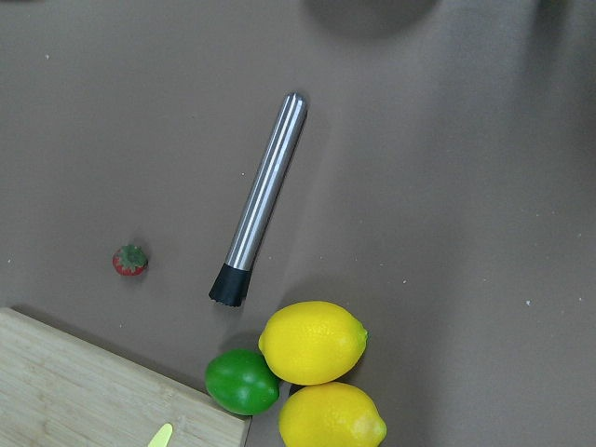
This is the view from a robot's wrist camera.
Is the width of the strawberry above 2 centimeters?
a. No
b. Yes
b. Yes
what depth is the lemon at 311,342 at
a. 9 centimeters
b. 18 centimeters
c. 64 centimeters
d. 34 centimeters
d. 34 centimeters
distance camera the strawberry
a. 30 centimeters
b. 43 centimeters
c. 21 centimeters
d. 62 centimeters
b. 43 centimeters
